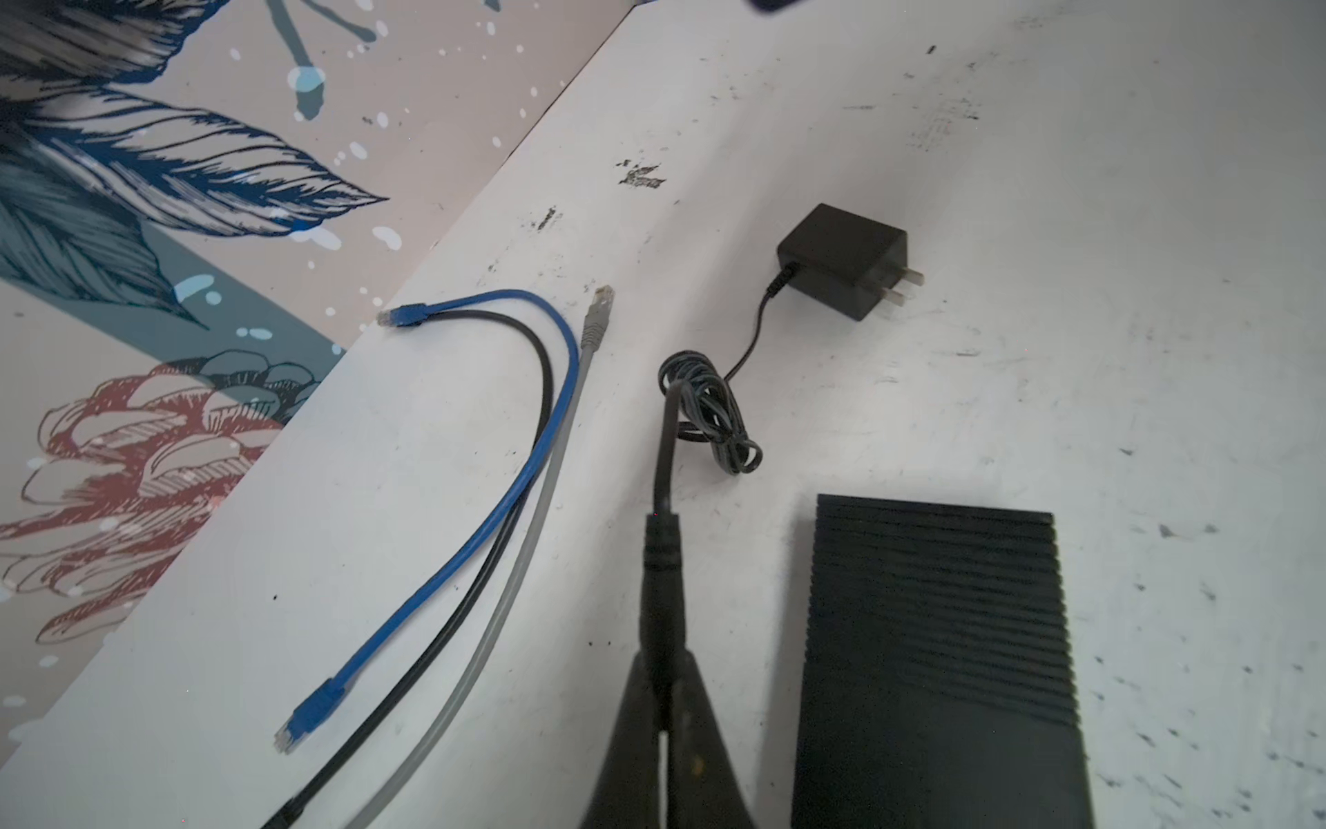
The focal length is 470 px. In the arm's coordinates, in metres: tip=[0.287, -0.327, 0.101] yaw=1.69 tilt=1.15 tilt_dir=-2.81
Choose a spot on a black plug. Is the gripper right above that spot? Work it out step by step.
Black plug: pixel (660, 567)
Spot straight below the gripper: (765, 713)
Error right in the image ≈ 0.010 m, ignoring height (the point only appears left of the landing spot because of the viewpoint)
Error up in the image ≈ 0.012 m
Image right, in the arm's axes = (cos(yaw), sin(yaw)) = (cos(1.69), sin(1.69)) = (-0.119, 0.993)
Image up, in the arm's axes = (-sin(yaw), cos(yaw)) = (-0.993, -0.119)
Move = error right × image right + error up × image up = 0.010 × (-0.119, 0.993) + 0.012 × (-0.993, -0.119) = (-0.013, 0.009) m
Goal = tip + move = (0.287, -0.327) + (-0.013, 0.009) = (0.274, -0.318) m
Distance to move = √((-0.013)² + 0.009²) = 0.016 m
Lined up (within 0.02 m)? 0.016 < 0.02, so yes
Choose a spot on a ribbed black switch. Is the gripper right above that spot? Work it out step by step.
Ribbed black switch: pixel (933, 646)
Spot straight below the gripper: (765, 713)
Error right in the image ≈ 0.055 m
Error up in the image ≈ 0.011 m
Image right, in the arm's axes = (cos(yaw), sin(yaw)) = (cos(1.69), sin(1.69)) = (-0.119, 0.993)
Image up, in the arm's axes = (-sin(yaw), cos(yaw)) = (-0.993, -0.119)
Move = error right × image right + error up × image up = 0.055 × (-0.119, 0.993) + 0.011 × (-0.993, -0.119) = (-0.017, 0.053) m
Goal = tip + move = (0.287, -0.327) + (-0.017, 0.053) = (0.270, -0.274) m
Distance to move = √((-0.017)² + 0.053²) = 0.056 m
Lined up (within 0.02 m)? 0.056 ≥ 0.02, so no
